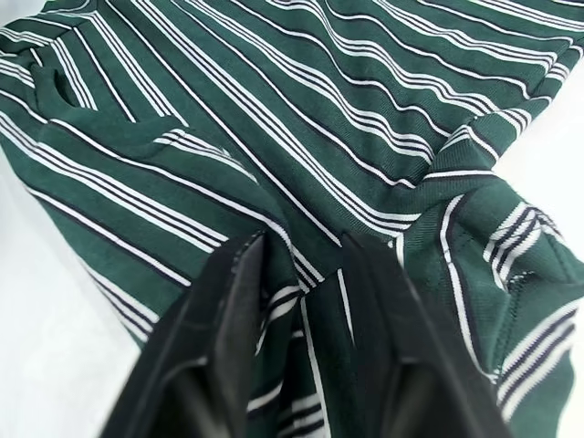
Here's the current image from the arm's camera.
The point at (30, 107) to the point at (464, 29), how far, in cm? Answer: 26.8 centimetres
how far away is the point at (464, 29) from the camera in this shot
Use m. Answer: 0.166 metres
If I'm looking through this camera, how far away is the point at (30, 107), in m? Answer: 0.167 metres
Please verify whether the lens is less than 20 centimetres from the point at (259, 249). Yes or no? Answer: yes
